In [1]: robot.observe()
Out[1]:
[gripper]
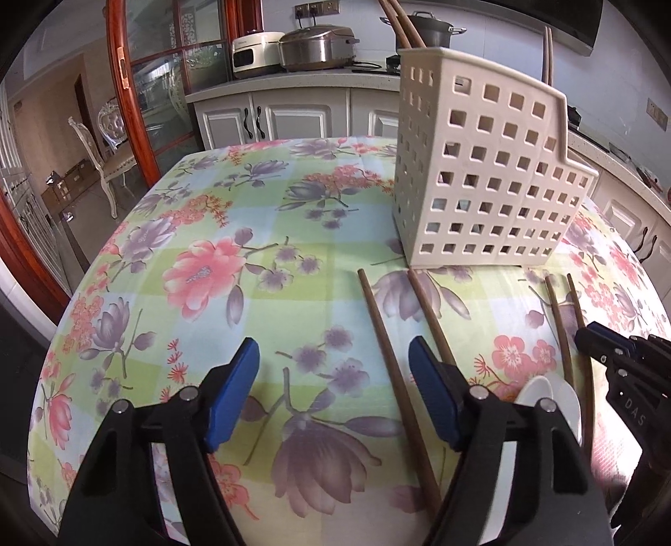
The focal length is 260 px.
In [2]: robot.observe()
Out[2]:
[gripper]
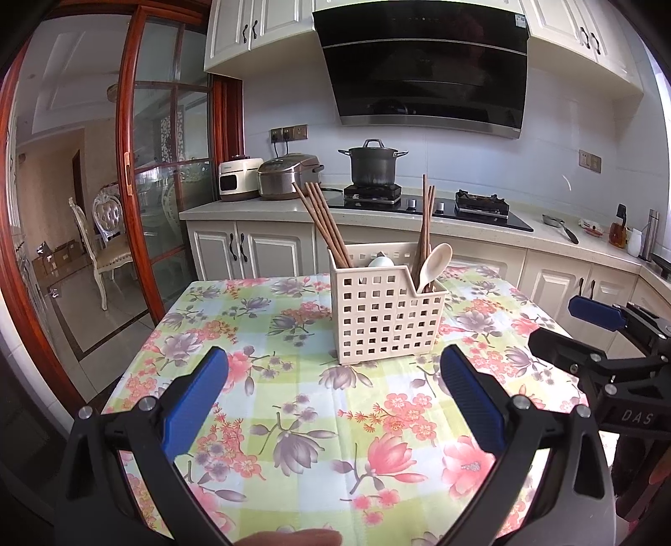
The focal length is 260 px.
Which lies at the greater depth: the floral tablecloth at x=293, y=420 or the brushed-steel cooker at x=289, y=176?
The brushed-steel cooker
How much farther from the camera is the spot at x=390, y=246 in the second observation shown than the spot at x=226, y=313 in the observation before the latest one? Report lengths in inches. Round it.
8 inches
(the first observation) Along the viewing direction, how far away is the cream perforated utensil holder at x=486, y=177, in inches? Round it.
Approx. 5 inches
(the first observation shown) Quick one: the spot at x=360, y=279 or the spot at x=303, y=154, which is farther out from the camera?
The spot at x=303, y=154
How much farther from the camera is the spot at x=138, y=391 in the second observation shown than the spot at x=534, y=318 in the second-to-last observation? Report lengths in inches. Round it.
5 inches
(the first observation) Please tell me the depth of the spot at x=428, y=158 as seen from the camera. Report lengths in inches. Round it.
Approx. 5 inches
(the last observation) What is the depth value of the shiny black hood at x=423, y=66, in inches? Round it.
Approx. 31 inches
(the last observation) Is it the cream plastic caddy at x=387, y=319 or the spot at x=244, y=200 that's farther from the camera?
The spot at x=244, y=200
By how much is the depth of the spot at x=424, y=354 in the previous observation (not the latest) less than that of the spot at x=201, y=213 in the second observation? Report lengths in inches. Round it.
39 inches
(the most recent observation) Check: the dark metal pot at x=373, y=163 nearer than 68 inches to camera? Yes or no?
Yes
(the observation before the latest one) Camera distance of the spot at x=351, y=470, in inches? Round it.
Approx. 4 inches
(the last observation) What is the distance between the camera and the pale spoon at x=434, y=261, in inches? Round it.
Approx. 13 inches
